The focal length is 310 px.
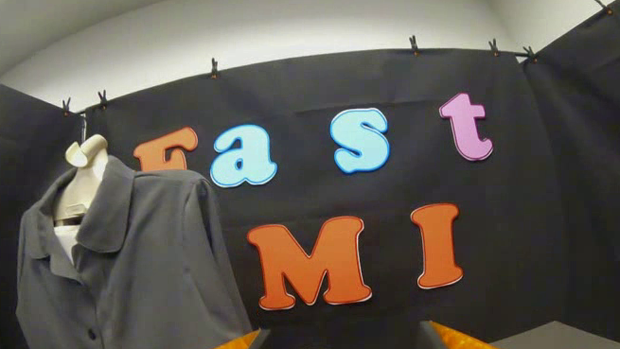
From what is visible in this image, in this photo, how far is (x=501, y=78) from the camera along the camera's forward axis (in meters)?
1.107

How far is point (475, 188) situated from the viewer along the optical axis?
98.5 cm

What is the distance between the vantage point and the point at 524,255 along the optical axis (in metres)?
0.894

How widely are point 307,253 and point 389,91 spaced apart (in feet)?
2.424

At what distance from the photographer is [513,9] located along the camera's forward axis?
1.655m

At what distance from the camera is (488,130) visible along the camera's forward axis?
1036 mm

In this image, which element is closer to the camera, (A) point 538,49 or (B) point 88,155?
(B) point 88,155

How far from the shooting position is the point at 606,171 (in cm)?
73.9

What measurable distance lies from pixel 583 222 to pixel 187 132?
1.570 meters

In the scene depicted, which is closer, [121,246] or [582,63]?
[121,246]

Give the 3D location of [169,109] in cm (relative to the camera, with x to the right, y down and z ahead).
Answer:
(-57.6, -31.6, 116.0)

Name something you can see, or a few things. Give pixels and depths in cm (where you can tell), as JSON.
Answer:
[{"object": "pale hanger form", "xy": [83, 179]}, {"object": "grey button-up shirt", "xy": [135, 278], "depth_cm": 32.6}]

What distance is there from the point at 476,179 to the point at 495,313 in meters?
0.572

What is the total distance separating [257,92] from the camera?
45.13 inches

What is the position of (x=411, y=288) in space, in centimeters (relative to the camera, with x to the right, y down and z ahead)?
(32.9, 42.9, 91.4)

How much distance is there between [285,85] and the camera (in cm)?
114.8

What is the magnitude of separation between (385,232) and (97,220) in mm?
838

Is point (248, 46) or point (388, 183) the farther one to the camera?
point (248, 46)
